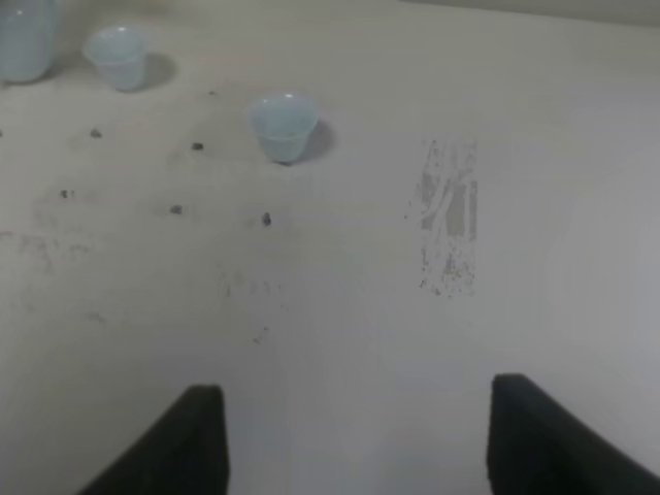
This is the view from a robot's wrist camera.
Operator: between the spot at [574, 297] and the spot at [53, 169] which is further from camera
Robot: spot at [53, 169]
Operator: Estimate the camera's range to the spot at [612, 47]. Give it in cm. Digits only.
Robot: 64.9
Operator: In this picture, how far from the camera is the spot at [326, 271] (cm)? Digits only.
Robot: 46.3
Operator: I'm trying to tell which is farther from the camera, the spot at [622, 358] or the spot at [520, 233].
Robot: spot at [520, 233]
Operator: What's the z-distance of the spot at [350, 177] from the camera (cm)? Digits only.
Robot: 52.7
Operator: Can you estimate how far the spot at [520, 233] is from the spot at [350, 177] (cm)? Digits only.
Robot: 14.6
